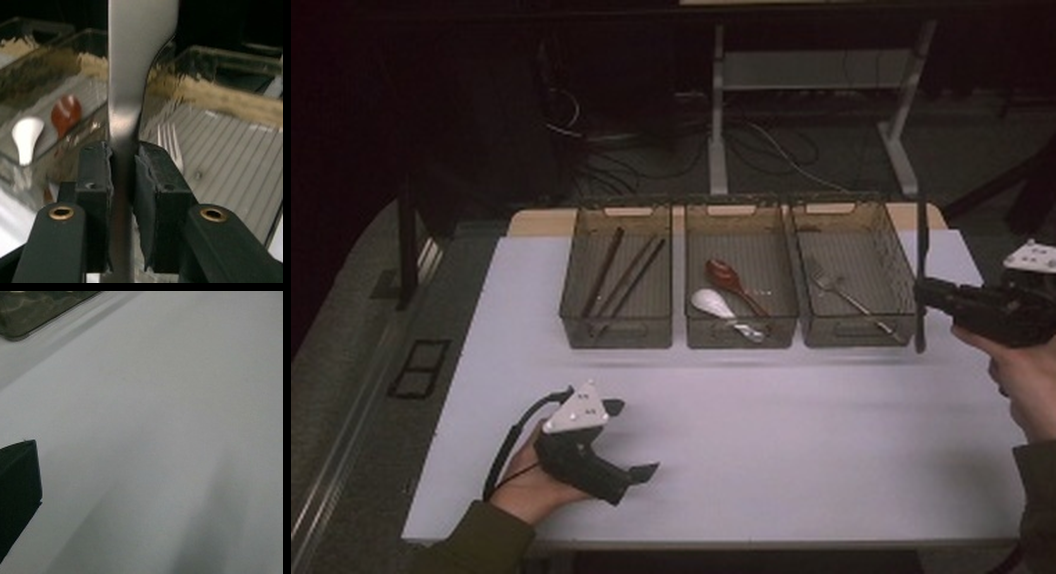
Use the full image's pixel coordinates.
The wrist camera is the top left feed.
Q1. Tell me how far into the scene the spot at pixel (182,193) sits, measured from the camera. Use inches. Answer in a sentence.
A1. Its depth is about 3.0 inches.

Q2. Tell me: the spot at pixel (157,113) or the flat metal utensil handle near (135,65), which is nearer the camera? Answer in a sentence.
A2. The flat metal utensil handle near (135,65) is nearer the lens.

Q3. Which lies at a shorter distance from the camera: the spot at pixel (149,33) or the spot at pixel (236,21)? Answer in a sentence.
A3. The spot at pixel (149,33) is the nearer one.

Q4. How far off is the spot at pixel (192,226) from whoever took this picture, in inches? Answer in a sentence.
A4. The depth is 2.8 inches.

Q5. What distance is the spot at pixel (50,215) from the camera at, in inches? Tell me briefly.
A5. 2.7 inches from the camera.

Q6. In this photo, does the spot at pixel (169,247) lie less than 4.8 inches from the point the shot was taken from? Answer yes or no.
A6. yes

